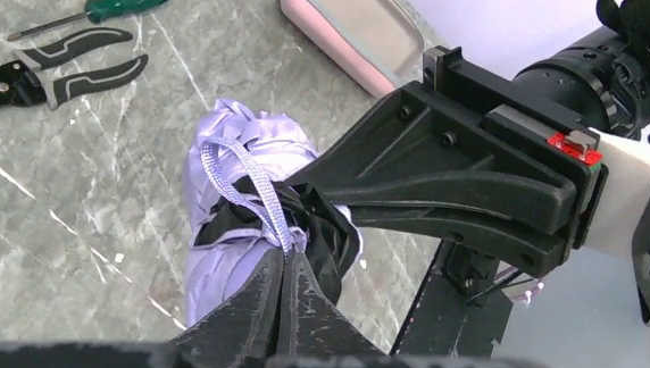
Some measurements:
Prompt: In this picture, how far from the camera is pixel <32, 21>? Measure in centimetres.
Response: Around 41.7 cm.

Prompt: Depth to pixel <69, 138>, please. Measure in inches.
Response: Around 15.6 in.

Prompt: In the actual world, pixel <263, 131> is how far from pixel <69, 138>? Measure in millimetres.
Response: Around 230 mm.

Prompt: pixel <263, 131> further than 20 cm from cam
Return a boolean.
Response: True

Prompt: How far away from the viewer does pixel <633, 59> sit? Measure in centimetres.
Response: Around 23.3 cm.

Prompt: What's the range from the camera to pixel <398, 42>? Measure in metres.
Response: Around 0.645 m.

